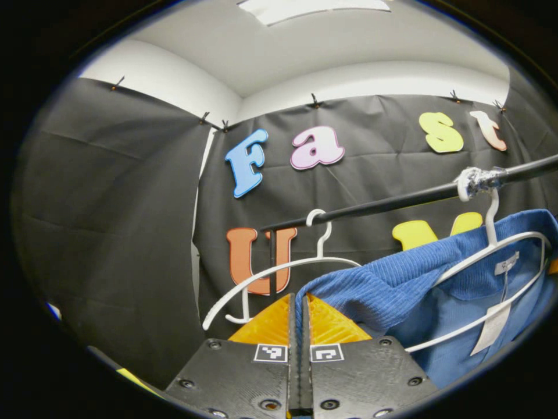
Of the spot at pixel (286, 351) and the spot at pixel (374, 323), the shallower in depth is the spot at pixel (286, 351).
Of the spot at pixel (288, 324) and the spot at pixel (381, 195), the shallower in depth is the spot at pixel (288, 324).
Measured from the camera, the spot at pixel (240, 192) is 77.0 centimetres away.
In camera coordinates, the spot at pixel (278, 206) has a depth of 68.7 centimetres.
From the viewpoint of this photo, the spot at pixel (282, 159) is 73.3 centimetres away.
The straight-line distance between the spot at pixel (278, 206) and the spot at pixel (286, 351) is 63.3 centimetres.
